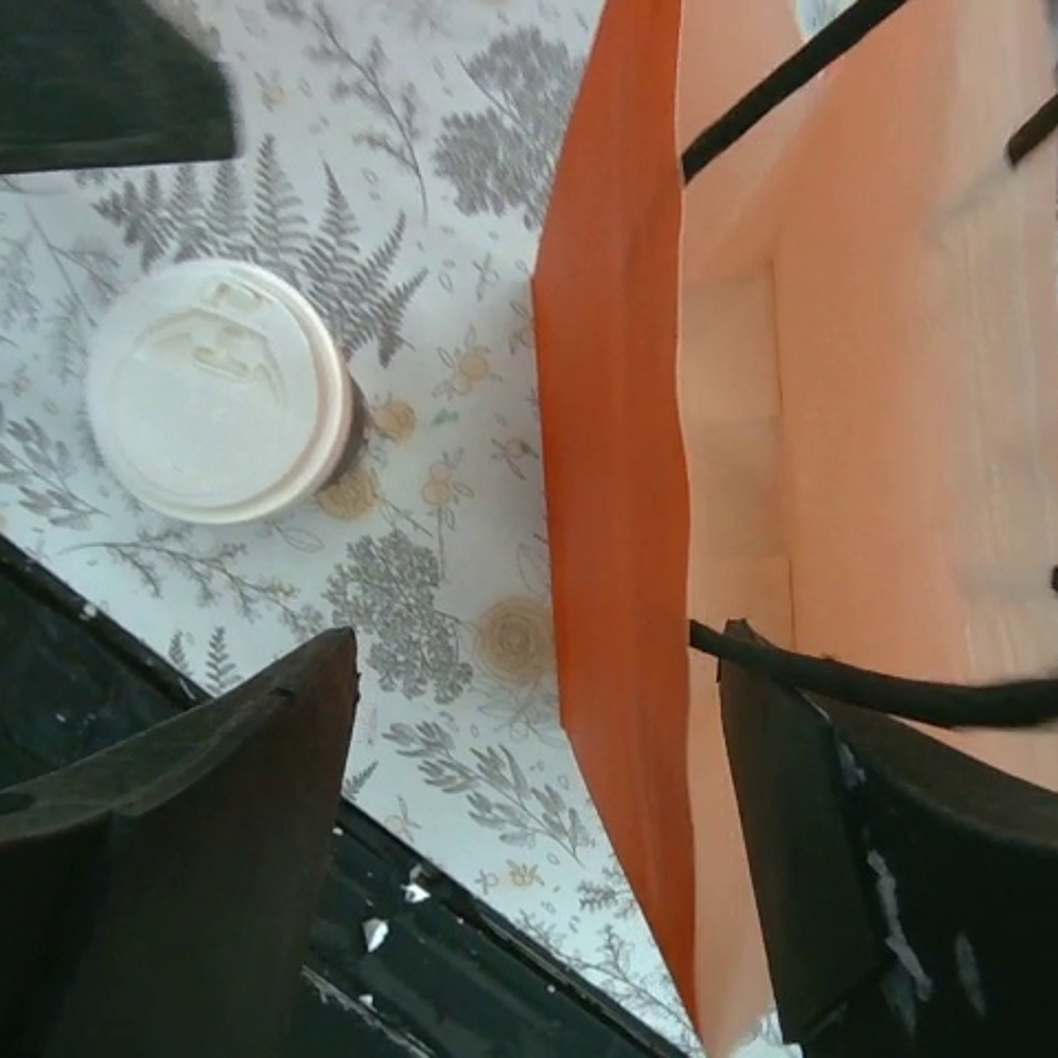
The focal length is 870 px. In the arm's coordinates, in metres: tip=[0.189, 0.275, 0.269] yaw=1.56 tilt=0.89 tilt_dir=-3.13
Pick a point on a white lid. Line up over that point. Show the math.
White lid: pixel (219, 375)
Spot straight below the gripper: (555, 595)
Gap right in the image ≈ -0.111 m
Gap up in the image ≈ 0.076 m
Image right, in the arm's axes = (cos(yaw), sin(yaw)) = (cos(1.56), sin(1.56)) = (0.011, 1.000)
Image up, in the arm's axes = (-sin(yaw), cos(yaw)) = (-1.000, 0.011)
Move = gap right * image right + gap up * image up = -0.111 * (0.011, 1.000) + 0.076 * (-1.000, 0.011) = (-0.077, -0.110) m
Target = tip + move = (0.189, 0.275) + (-0.077, -0.110) = (0.112, 0.165) m
Length of the move = sqrt((-0.077)^2 + (-0.110)^2) = 0.134 m
Lined up before moving (within 0.02 m)? 0.134 >= 0.02, so no
